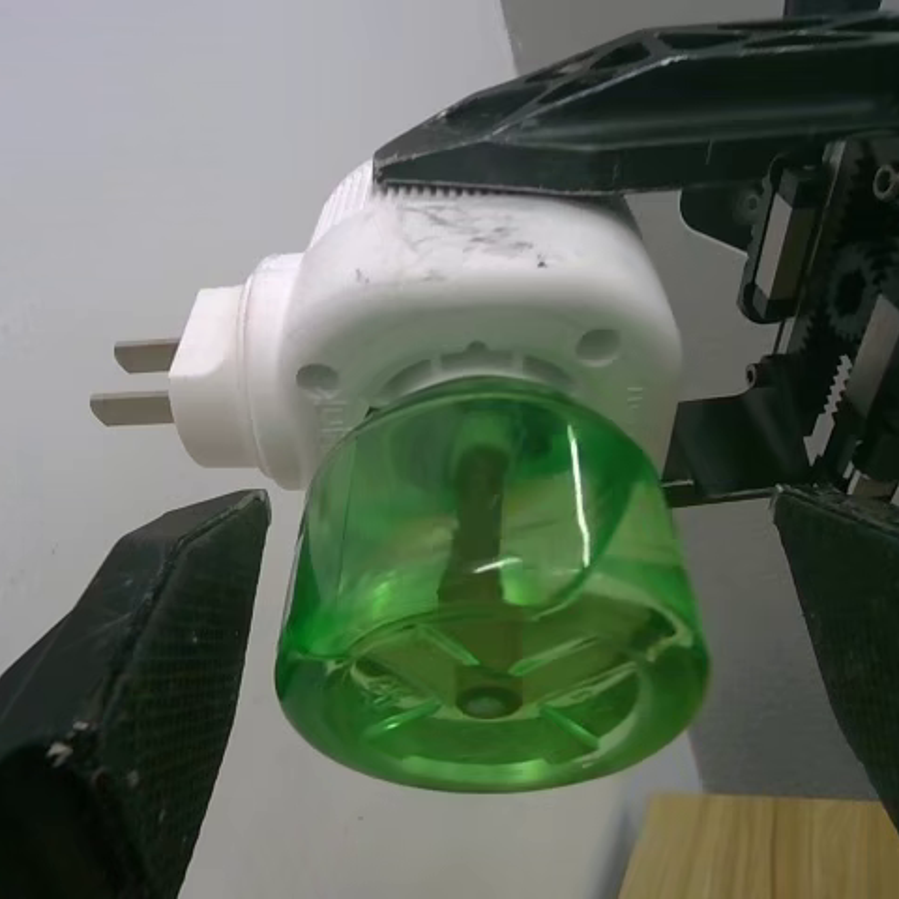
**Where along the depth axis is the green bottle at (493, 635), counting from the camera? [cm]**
~7.4 cm.

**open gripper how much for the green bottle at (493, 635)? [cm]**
~4.1 cm.

